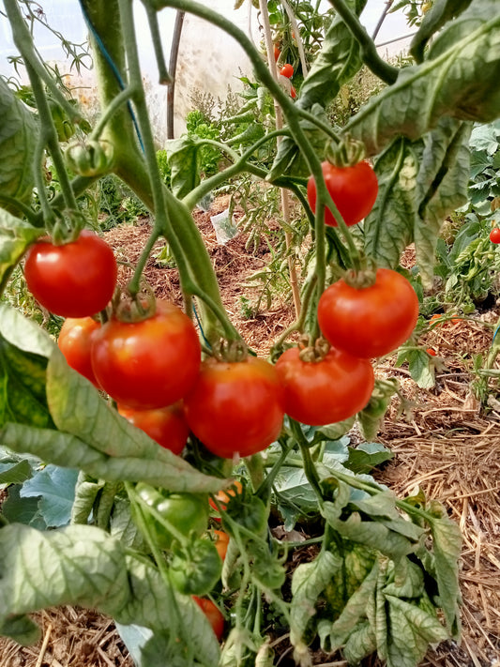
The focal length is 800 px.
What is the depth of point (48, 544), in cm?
46.3
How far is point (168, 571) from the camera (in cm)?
49.9
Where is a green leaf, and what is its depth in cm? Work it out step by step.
Location: (440, 188)
Endpoints: (425, 285), (455, 120)
Apparent size = sqrt((455 - 425)^2 + (285 - 120)^2) = 168 px
True size ≈ 11.6 cm
Depth = focal length * true size / apparent size = 800 * 11.6 / 168 = 55.2 cm
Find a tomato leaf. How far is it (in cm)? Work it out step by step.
Location: (393, 204)
Endpoints: (383, 265), (403, 138)
Apparent size = sqrt((403 - 383)^2 + (265 - 138)^2) = 129 px
True size ≈ 9.5 cm
Depth = focal length * true size / apparent size = 800 * 9.5 / 129 = 58.9 cm
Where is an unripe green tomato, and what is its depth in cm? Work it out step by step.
Location: (90, 158)
Endpoints: (66, 158), (113, 158)
Apparent size = 113 - 66 = 47 px
True size ≈ 2.7 cm
Depth = focal length * true size / apparent size = 800 * 2.7 / 47 = 46.0 cm
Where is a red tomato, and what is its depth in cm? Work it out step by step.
Location: (147, 358)
Endpoints: (97, 377), (198, 340)
Apparent size = sqrt((198 - 97)^2 + (377 - 340)^2) = 108 px
True size ≈ 6.5 cm
Depth = focal length * true size / apparent size = 800 * 6.5 / 108 = 48.1 cm
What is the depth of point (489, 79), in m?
0.45
